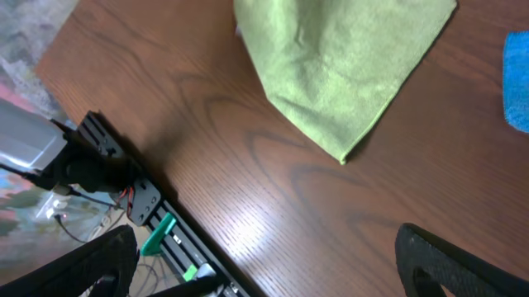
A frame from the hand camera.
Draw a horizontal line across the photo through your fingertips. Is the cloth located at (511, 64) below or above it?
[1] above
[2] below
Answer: [1]
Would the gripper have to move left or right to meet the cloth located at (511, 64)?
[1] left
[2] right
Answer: [2]
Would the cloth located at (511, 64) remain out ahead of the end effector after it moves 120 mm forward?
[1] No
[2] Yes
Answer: [2]
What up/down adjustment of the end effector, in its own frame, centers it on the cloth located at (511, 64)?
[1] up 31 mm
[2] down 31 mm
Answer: [1]
